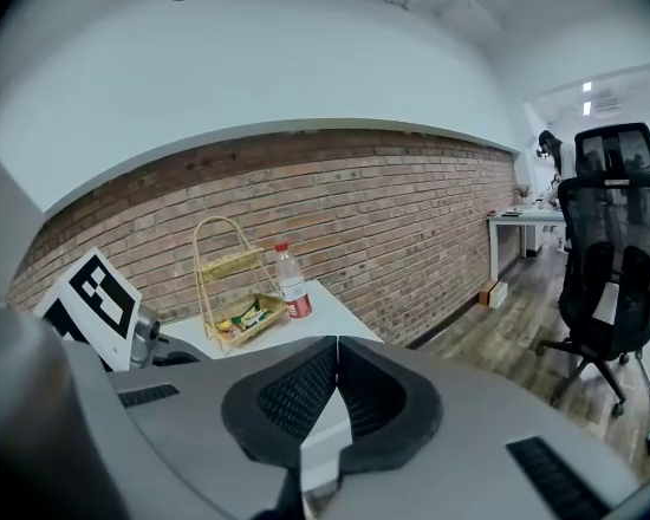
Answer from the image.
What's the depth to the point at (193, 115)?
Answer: 47 centimeters
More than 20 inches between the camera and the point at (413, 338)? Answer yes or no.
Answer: Yes
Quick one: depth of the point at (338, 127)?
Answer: 71 centimeters
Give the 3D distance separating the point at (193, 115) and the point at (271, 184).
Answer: 43 centimeters
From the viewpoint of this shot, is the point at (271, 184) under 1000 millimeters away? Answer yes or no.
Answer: Yes
